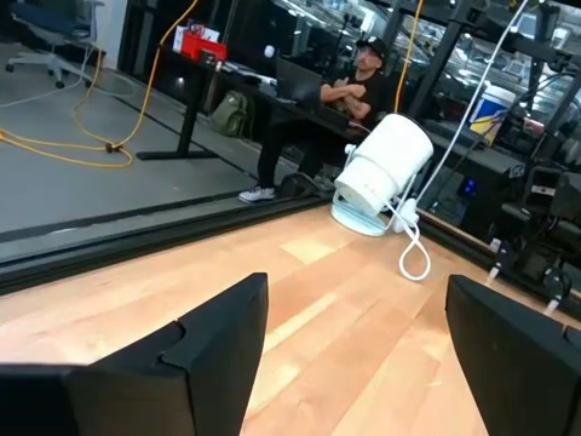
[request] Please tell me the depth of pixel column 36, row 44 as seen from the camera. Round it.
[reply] Maybe 3.9 m.
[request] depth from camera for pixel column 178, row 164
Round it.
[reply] I'd say 3.0 m.
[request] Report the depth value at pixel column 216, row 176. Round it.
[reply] 3.0 m.
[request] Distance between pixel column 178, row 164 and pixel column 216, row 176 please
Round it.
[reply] About 0.3 m.
